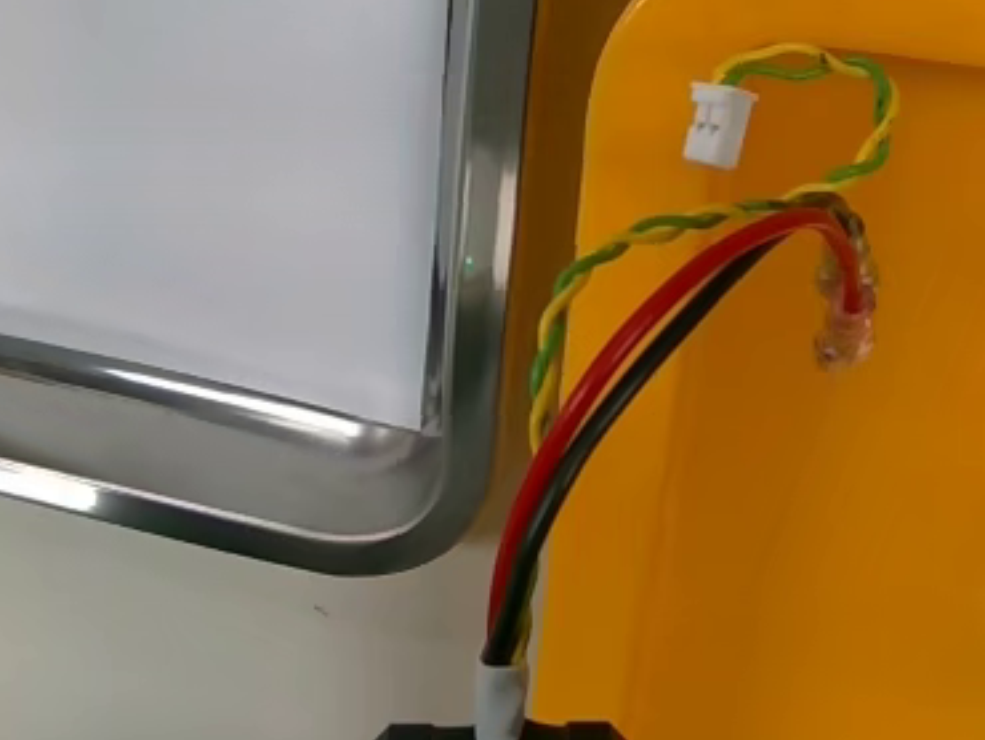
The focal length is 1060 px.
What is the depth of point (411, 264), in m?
0.230
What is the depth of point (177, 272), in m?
0.246
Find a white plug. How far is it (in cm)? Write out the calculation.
Position in the image: (720, 123)
Edges: (712, 166), (726, 87)
Size in pixels = √((726 − 712)² + (166 − 87)²) = 80 px
Actual size ≈ 1.0 cm
Depth = focal length × actual size / size in pixels = 1060 × 1.0 / 80 = 13.2 cm
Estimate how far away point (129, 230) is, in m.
0.245
